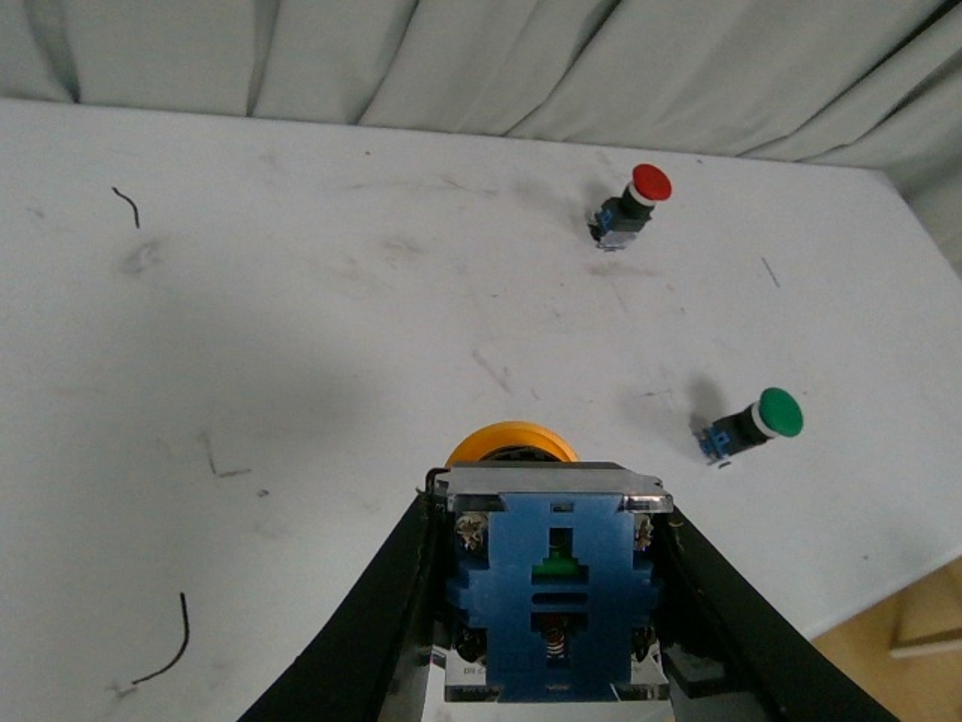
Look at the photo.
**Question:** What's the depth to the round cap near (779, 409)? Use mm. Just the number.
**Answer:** 426

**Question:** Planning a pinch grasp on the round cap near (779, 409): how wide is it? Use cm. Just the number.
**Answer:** 3.7

